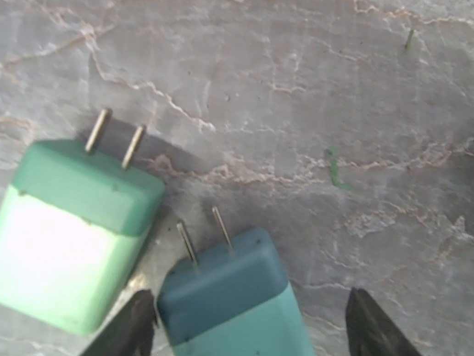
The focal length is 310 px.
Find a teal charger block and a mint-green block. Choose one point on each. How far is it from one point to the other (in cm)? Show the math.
Teal charger block: pixel (235, 324), depth: about 9.4 cm
Mint-green block: pixel (63, 235), depth: about 9.2 cm
Difference across the image: about 5.8 cm
Depth difference = 9.4 - 9.2 = 0.2 cm
Distance = sqrt(difference across the image^2 + depth difference^2) = sqrt(5.8^2 + 0.2^2) = 5.8 cm
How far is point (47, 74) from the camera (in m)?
0.12
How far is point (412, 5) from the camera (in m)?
0.13
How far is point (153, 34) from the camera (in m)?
0.12
